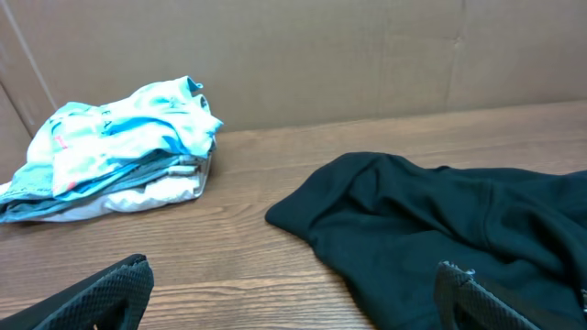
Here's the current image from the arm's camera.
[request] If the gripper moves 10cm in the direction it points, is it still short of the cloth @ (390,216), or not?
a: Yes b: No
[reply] a
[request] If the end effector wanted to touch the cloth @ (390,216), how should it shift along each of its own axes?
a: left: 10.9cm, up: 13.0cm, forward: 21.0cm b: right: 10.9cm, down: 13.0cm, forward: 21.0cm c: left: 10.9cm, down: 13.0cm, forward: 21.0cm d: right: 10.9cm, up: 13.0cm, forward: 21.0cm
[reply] b
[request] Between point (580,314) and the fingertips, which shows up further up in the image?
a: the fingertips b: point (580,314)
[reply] a
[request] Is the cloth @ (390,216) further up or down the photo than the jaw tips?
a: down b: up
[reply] b
